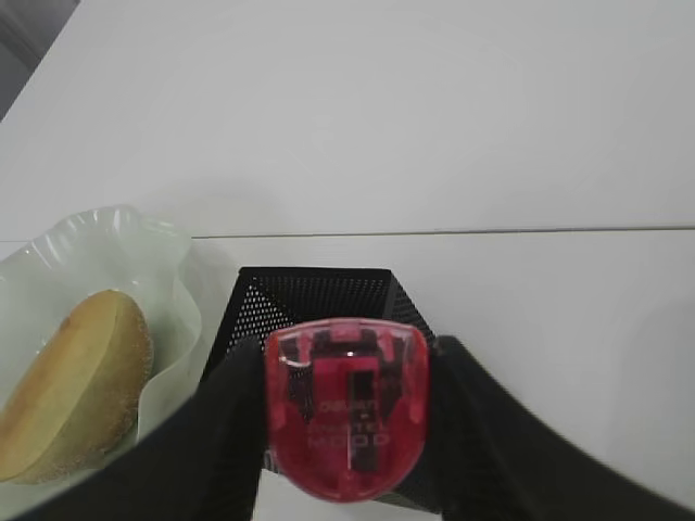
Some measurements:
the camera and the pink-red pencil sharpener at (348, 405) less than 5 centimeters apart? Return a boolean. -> False
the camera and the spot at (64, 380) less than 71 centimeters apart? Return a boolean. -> True
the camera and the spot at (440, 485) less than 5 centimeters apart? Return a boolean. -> False
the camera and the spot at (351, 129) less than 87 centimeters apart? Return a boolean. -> True
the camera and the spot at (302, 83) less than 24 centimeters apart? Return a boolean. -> False
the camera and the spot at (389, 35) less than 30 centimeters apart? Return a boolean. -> False
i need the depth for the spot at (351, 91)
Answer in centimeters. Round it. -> Approximately 44 centimeters
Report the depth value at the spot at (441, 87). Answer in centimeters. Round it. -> Approximately 40 centimeters
